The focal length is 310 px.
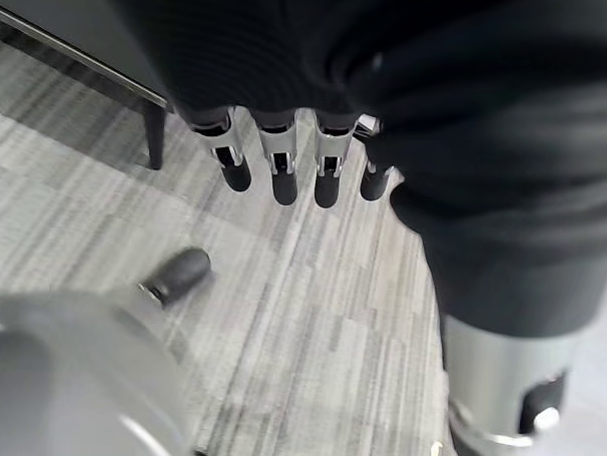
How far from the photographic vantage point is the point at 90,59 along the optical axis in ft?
1.40

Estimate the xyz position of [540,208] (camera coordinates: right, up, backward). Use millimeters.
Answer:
(42, 3, -54)

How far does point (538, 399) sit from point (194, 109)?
13.0cm

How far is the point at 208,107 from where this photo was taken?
91mm

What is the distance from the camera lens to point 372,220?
2.735ft

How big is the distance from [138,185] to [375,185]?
21.34 inches

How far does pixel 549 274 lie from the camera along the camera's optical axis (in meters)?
0.06

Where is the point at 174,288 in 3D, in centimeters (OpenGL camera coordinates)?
(-22.5, -10.6, -54.3)

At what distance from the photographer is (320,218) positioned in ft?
2.47

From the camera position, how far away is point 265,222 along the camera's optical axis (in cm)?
68.0

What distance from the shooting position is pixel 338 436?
1.940ft

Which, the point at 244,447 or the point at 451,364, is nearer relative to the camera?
the point at 451,364

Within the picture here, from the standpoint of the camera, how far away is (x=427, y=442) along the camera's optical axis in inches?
26.75

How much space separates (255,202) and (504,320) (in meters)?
0.64

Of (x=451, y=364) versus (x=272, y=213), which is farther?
(x=272, y=213)

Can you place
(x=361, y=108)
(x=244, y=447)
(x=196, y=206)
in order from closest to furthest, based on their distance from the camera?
1. (x=361, y=108)
2. (x=244, y=447)
3. (x=196, y=206)

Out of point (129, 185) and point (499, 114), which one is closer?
point (499, 114)

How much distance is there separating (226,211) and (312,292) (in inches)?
9.77

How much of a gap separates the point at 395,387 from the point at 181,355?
47.3 centimetres

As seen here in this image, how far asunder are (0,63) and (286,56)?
0.76 m

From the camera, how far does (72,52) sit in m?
0.43

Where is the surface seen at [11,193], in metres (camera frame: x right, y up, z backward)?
(-0.456, 0.052, -0.499)

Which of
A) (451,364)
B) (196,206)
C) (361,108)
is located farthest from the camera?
(196,206)
